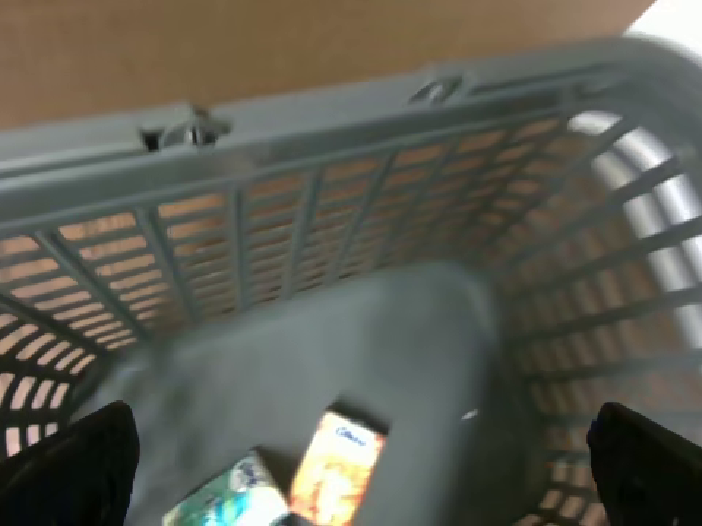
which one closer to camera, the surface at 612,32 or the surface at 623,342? The surface at 623,342.
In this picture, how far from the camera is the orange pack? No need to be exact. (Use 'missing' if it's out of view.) Around 35 centimetres.
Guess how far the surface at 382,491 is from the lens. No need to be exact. Around 38 centimetres.
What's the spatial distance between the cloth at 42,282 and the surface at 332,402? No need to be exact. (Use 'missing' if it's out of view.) missing
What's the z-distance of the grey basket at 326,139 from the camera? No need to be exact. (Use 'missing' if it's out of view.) Around 19 centimetres.
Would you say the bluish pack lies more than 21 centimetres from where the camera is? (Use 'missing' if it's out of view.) Yep.
